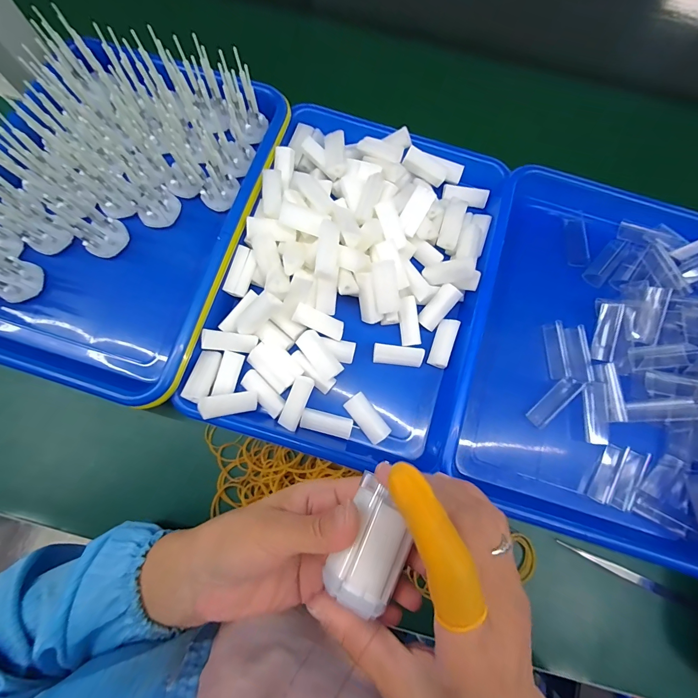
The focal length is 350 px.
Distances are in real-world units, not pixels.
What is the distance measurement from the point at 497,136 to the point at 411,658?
1.98 m

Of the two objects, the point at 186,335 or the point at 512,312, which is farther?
the point at 512,312

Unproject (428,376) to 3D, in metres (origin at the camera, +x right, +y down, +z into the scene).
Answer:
(0.075, 0.026, 0.329)

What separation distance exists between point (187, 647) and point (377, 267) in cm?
29.1

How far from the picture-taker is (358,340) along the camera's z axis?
1.078 feet

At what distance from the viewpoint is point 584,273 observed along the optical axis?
34.8 cm

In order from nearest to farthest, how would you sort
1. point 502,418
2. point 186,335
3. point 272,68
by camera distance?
point 186,335 → point 502,418 → point 272,68

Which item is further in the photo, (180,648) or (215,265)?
(215,265)

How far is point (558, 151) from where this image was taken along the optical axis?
1603 millimetres

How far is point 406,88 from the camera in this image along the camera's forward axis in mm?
1537

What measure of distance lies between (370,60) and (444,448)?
1.68m

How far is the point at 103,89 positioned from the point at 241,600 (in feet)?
1.46

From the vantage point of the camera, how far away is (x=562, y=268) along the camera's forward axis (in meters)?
0.35

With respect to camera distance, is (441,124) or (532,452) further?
(441,124)

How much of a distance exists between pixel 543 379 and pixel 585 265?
124 mm

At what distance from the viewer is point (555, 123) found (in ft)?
5.05

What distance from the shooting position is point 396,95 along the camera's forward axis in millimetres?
1557

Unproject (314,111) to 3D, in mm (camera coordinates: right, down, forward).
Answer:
(-36, -244, 359)

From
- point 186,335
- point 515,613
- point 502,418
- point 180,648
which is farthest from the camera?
point 502,418

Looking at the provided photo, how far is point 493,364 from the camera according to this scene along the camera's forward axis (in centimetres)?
33.5

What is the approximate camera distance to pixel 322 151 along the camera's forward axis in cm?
34.7

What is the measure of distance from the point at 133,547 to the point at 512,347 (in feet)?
1.14

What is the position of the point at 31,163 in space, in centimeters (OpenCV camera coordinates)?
(-28.1, -16.4, 30.9)
